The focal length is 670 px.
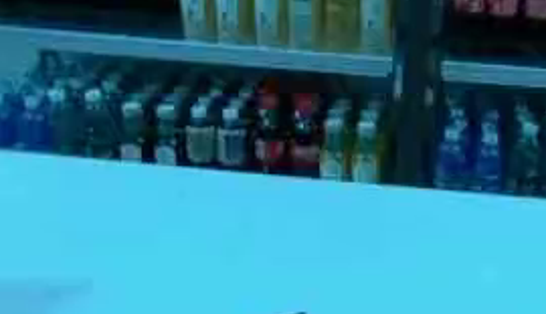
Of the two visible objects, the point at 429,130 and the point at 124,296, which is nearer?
the point at 124,296

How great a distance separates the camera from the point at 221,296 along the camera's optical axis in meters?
0.488

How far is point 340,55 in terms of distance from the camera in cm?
135.9

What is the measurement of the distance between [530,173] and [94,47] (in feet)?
3.031

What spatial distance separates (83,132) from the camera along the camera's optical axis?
1.562 meters

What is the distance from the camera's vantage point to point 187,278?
20.16 inches

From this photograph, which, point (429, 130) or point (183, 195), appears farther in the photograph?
point (429, 130)

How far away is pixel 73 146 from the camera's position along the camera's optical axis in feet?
5.152

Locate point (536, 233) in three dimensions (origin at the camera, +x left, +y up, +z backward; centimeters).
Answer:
(-23.2, -6.8, -56.0)

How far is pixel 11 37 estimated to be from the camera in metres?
1.492

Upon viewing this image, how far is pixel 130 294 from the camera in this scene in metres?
0.496

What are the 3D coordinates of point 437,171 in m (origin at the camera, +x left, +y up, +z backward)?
(-0.347, -0.029, -1.385)

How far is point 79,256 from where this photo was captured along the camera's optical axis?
1.784 ft

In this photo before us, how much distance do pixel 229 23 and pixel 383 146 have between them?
40.5 centimetres

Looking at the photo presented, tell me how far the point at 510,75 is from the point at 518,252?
0.806 meters

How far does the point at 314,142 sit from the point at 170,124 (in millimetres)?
311

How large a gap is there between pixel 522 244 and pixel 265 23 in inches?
37.44

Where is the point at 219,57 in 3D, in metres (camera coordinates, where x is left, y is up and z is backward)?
(0.100, 0.197, -1.412)

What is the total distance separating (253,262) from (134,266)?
3.40 inches

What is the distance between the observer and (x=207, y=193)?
64.0 centimetres

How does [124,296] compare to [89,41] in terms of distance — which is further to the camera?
[89,41]
